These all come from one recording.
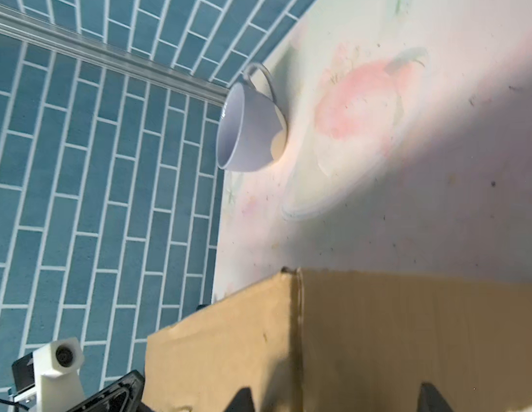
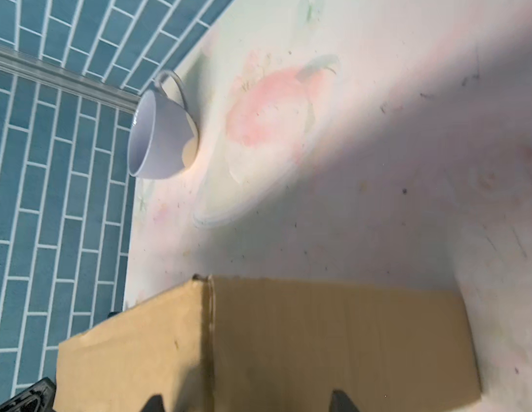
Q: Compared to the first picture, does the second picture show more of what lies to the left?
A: no
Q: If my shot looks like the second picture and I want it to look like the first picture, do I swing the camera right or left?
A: left
